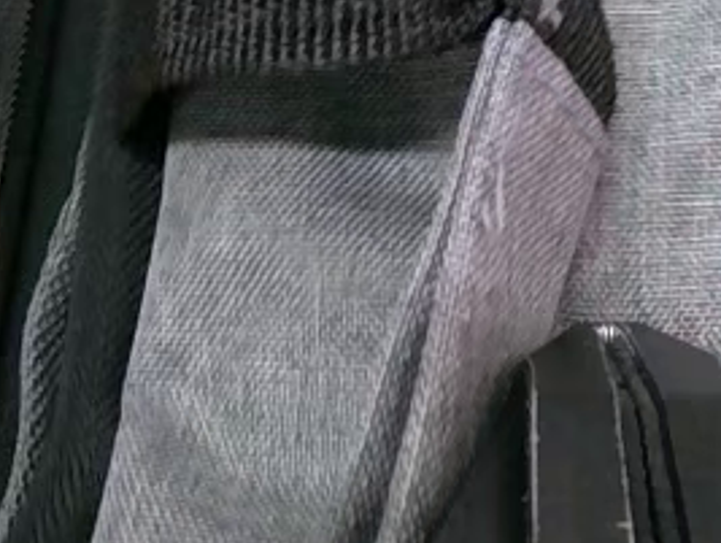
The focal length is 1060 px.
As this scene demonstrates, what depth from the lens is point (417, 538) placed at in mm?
75

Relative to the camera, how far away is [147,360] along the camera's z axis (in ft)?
0.349

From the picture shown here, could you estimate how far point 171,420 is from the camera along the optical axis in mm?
102

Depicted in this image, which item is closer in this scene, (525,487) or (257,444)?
(525,487)

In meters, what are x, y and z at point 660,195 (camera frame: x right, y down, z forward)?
(0.028, -0.007, 0.096)

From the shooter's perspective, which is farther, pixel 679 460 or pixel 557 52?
pixel 557 52

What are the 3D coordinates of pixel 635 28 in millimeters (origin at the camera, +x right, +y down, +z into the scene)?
(27, -24, 102)

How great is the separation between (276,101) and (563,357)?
0.140 feet

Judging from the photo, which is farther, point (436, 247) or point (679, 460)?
point (436, 247)

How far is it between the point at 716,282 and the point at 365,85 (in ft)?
0.126

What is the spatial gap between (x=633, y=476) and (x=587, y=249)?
3.3cm

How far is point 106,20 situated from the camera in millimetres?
116

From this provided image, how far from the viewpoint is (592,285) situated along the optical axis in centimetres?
9.6

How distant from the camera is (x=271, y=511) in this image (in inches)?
3.63

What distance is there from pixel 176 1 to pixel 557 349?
5.5cm

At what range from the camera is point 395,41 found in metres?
0.099

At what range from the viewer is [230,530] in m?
0.093

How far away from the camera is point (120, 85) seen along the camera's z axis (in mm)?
113

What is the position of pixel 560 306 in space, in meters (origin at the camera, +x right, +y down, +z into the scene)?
(0.018, 0.003, 0.095)

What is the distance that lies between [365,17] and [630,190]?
0.098 feet

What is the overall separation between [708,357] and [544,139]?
2.7 centimetres
